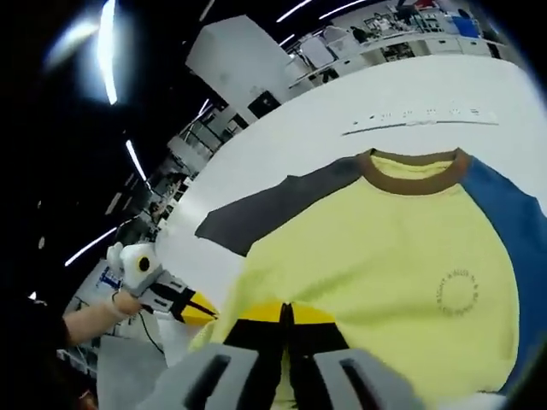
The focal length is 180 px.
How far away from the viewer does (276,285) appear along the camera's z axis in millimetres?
172

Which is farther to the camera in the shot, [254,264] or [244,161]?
[244,161]

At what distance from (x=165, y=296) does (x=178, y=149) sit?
19.174 feet

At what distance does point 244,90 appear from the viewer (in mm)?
2242

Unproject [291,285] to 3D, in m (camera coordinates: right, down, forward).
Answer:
(0.007, 0.064, 0.163)

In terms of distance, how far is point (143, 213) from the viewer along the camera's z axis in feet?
14.19

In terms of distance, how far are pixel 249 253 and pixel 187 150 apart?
5857 mm

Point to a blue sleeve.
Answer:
[513,225]

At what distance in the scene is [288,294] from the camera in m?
0.16

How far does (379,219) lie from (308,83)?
2715 millimetres

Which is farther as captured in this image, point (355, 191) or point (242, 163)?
point (242, 163)

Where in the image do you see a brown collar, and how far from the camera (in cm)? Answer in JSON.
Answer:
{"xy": [414, 171], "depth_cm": 14.4}

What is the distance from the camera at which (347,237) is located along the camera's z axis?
0.16m

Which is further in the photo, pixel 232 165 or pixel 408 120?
pixel 232 165

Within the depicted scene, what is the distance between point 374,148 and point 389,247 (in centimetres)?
15.6

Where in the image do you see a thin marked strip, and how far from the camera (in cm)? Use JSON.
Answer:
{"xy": [419, 119], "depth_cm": 18.2}

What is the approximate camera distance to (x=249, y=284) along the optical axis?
0.19 meters

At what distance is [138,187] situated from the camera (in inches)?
163.38

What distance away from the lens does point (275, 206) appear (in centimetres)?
28.5

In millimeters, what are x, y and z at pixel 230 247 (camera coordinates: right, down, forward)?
(-92, 51, 301)
